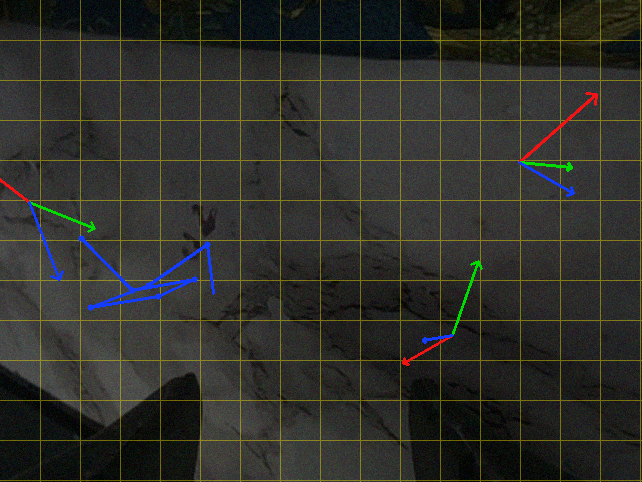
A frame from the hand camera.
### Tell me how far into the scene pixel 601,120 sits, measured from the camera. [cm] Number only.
11.2

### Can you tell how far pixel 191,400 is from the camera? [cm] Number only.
13.8

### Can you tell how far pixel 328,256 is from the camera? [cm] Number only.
15.9

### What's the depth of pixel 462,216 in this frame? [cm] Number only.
13.3

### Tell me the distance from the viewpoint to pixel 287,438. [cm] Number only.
18.4

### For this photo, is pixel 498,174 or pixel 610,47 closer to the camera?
pixel 610,47

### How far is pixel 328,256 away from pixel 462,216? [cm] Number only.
3.8

